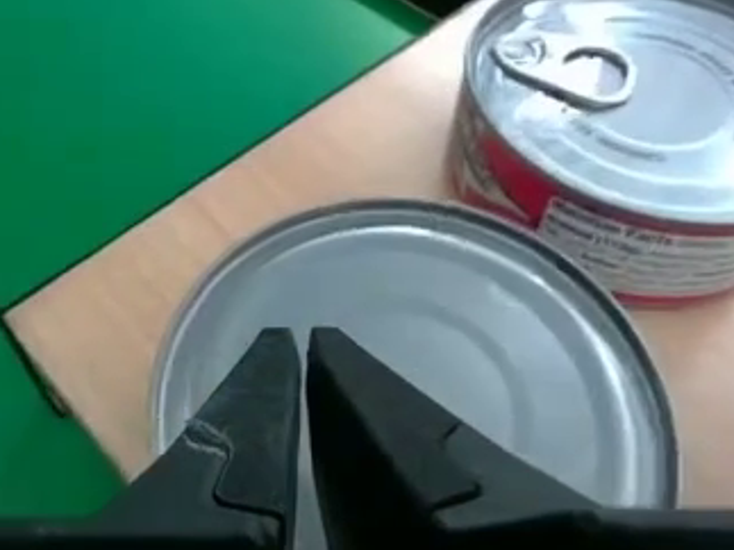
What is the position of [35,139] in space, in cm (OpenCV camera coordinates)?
(-12.3, -5.0, 25.7)

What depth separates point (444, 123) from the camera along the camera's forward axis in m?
0.209

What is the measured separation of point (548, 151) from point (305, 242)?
0.059 meters

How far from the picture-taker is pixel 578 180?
15.9 centimetres

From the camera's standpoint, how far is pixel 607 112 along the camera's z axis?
17.3cm

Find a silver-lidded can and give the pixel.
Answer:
(419, 371)

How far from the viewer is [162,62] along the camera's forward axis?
287mm

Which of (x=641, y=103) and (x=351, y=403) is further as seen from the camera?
(x=641, y=103)

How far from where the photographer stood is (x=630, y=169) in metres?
0.162

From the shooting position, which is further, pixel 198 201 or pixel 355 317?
pixel 198 201

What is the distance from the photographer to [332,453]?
3.52 inches

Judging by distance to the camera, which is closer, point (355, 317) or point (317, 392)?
point (317, 392)

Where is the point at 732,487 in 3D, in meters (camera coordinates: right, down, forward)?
(0.070, 0.041, 0.158)

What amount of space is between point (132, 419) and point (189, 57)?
182 millimetres

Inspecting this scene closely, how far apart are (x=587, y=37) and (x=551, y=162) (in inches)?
1.76

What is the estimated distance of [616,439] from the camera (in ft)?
0.435

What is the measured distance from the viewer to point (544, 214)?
0.542ft

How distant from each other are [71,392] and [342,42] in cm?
19.7
